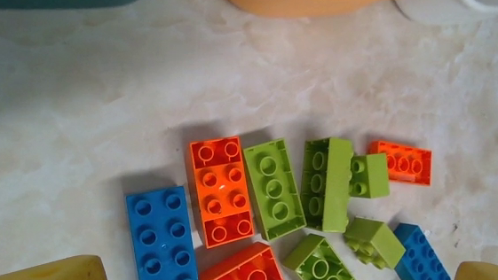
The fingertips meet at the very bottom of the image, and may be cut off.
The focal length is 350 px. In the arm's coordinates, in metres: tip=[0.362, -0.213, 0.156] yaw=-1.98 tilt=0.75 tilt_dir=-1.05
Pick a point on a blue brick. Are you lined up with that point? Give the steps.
Blue brick: pixel (163, 250)
Spot straight below the gripper: (178, 232)
Gap right in the image ≈ -0.007 m
Gap up in the image ≈ -0.009 m
Image right, in the arm's axes = (cos(yaw), sin(yaw)) = (cos(-1.98), sin(-1.98)) = (-0.398, -0.917)
Image up, in the arm's axes = (-sin(yaw), cos(yaw)) = (0.917, -0.398)
Move = gap right × image right + gap up × image up = -0.007 × (-0.398, -0.917) + (-0.009) × (0.917, -0.398) = (-0.005, 0.010) m
Target = tip + move = (0.362, -0.213) + (-0.005, 0.010) = (0.357, -0.203) m
Length of the move = √((-0.005)² + 0.010²) = 0.011 m
Lined up (within 0.02 m)? 0.011 < 0.02, so yes
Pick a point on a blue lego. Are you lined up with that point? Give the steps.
Blue lego: pixel (420, 269)
Spot straight below the gripper: (178, 232)
Gap right in the image ≈ 0.197 m
Gap up in the image ≈ -0.039 m
Image right, in the arm's axes = (cos(yaw), sin(yaw)) = (cos(-1.98), sin(-1.98)) = (-0.398, -0.917)
Image up, in the arm's axes = (-sin(yaw), cos(yaw)) = (0.917, -0.398)
Move = gap right × image right + gap up × image up = 0.197 × (-0.398, -0.917) + (-0.039) × (0.917, -0.398) = (-0.114, -0.165) m
Target = tip + move = (0.362, -0.213) + (-0.114, -0.165) = (0.248, -0.378) m
Length of the move = √((-0.114)² + (-0.165)²) = 0.201 m
Lined up (within 0.02 m)? 0.201 ≥ 0.02, so no
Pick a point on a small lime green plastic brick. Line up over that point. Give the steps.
Small lime green plastic brick: pixel (373, 241)
Spot straight below the gripper: (178, 232)
Gap right in the image ≈ 0.136 m
Gap up in the image ≈ -0.011 m
Image right, in the arm's axes = (cos(yaw), sin(yaw)) = (cos(-1.98), sin(-1.98)) = (-0.398, -0.917)
Image up, in the arm's axes = (-sin(yaw), cos(yaw)) = (0.917, -0.398)
Move = gap right × image right + gap up × image up = 0.136 × (-0.398, -0.917) + (-0.011) × (0.917, -0.398) = (-0.064, -0.120) m
Target = tip + move = (0.362, -0.213) + (-0.064, -0.120) = (0.298, -0.333) m
Length of the move = √((-0.064)² + (-0.120)²) = 0.136 m
Lined up before the move (within 0.02 m)? 0.136 ≥ 0.02, so no
